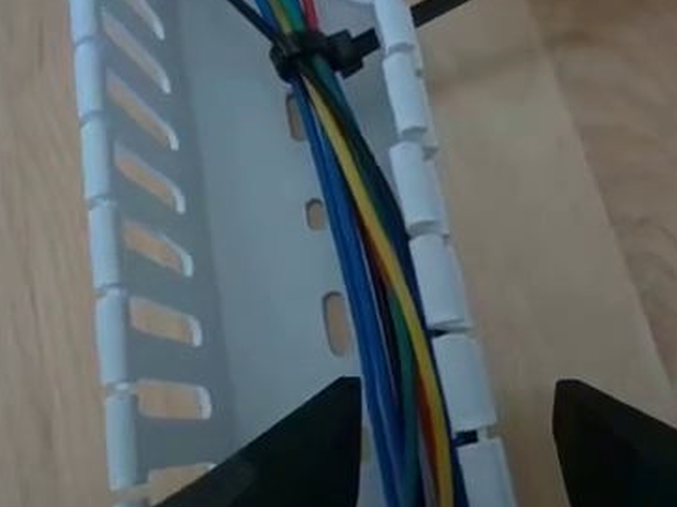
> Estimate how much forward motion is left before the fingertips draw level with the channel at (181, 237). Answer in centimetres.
2.3
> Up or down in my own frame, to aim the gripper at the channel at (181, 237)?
up
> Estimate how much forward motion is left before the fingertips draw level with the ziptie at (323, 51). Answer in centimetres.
3.3
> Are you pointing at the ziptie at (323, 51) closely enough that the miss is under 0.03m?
no
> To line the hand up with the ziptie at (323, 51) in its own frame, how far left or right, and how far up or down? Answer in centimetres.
2.7 to the left and 6.1 up
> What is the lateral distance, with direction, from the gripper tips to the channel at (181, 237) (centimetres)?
5.7 to the left
